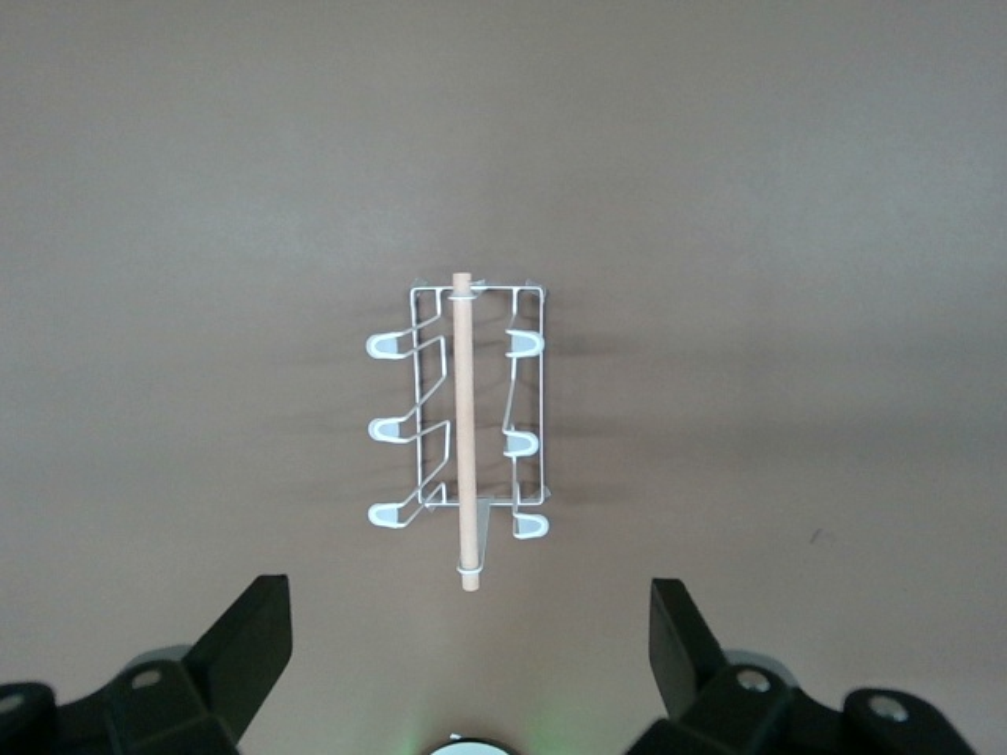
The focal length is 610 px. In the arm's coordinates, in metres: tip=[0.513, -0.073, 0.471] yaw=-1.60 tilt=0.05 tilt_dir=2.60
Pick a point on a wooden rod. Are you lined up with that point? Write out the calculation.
Wooden rod: pixel (463, 279)
Going straight down, the gripper lands at: (510, 383)
Offset right in the image ≈ -0.028 m
Offset up in the image ≈ 0.101 m
Image right, in the arm's axes = (cos(yaw), sin(yaw)) = (cos(-1.60), sin(-1.60)) = (-0.029, -1.000)
Image up, in the arm's axes = (-sin(yaw), cos(yaw)) = (1.000, -0.029)
Move = offset right × image right + offset up × image up = -0.028 × (-0.029, -1.000) + 0.101 × (1.000, -0.029) = (0.102, 0.025) m
New position = tip + move = (0.513, -0.073) + (0.102, 0.025) = (0.615, -0.048) m
Length of the move = √(0.102² + 0.025²) = 0.105 m
Lined up (within 0.02 m)? 0.105 ≥ 0.02, so no
